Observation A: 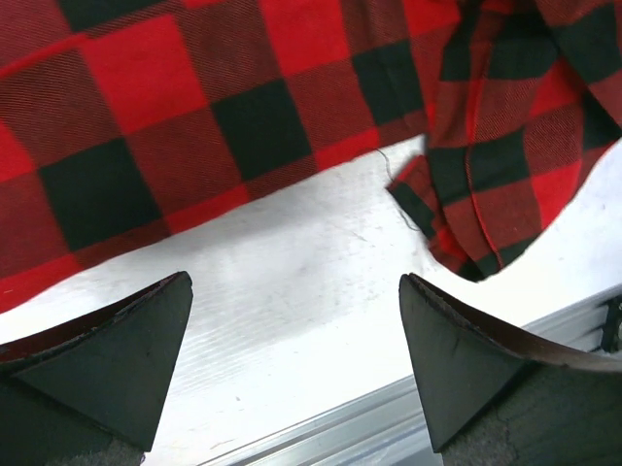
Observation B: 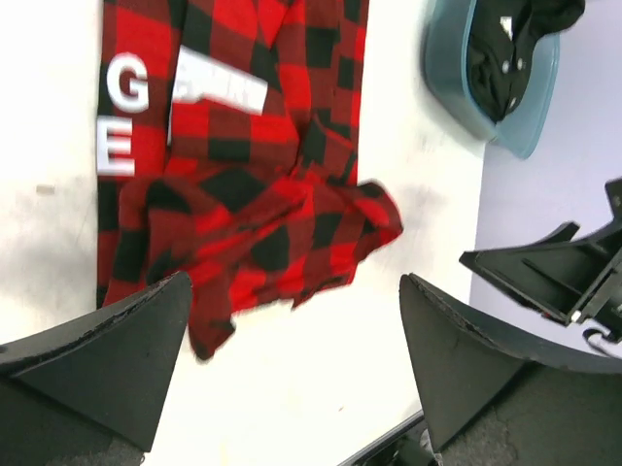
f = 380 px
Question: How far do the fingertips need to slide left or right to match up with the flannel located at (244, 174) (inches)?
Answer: Left: 2 inches

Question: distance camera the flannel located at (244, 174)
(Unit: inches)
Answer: ~12 inches

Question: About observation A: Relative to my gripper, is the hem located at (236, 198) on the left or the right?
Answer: Left

